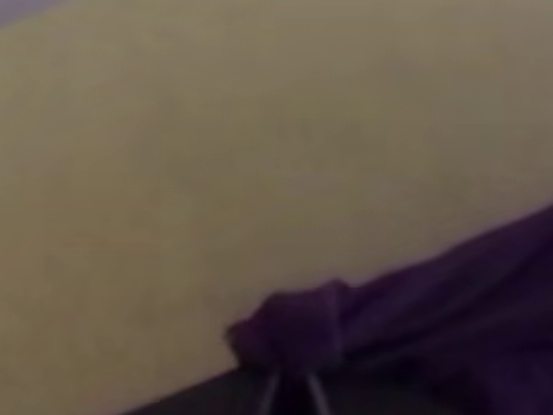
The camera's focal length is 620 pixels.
sensor-to-point x=153, y=187 distance	0.207m
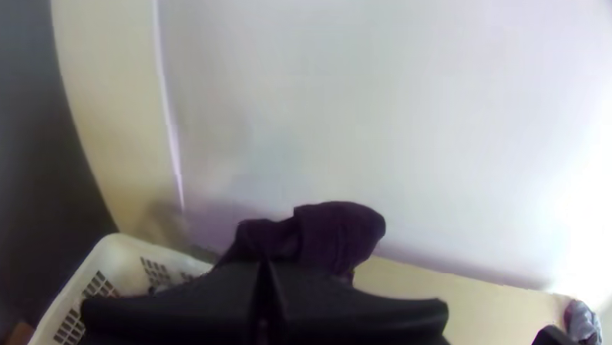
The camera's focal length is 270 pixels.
sensor-to-point x=425, y=132 distance	0.516m
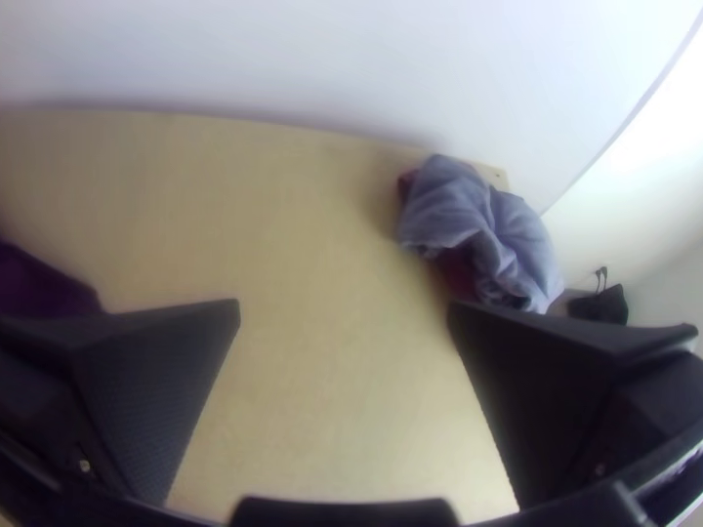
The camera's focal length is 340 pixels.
sensor-to-point x=467, y=229 distance	0.364m
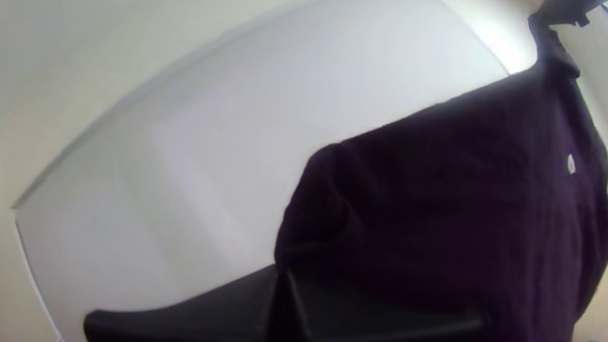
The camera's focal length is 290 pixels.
sensor-to-point x=239, y=99 distance	0.809m
